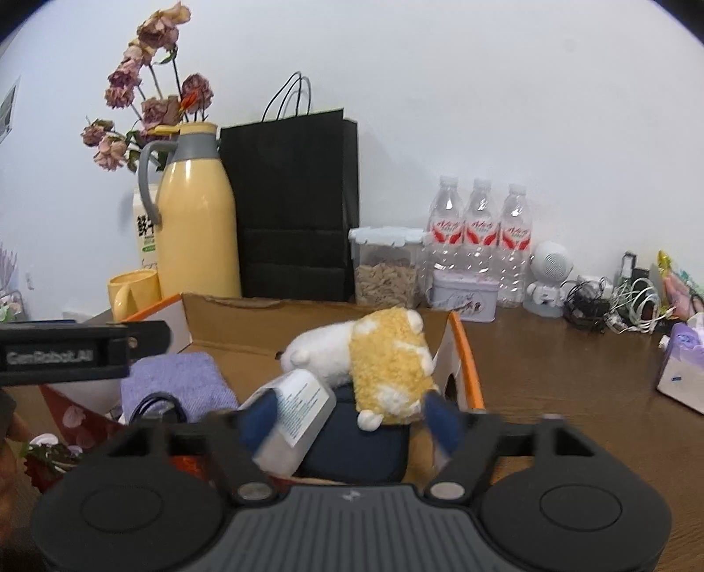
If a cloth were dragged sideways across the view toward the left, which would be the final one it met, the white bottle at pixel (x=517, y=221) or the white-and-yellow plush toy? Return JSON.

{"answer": "the white-and-yellow plush toy"}

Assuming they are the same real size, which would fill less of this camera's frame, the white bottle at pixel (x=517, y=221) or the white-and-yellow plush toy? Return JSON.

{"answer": "the white bottle"}

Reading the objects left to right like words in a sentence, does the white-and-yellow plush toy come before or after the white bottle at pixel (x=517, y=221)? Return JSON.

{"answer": "before"}

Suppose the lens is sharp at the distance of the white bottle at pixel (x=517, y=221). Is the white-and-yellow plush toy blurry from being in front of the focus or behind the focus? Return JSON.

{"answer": "in front of the focus"}

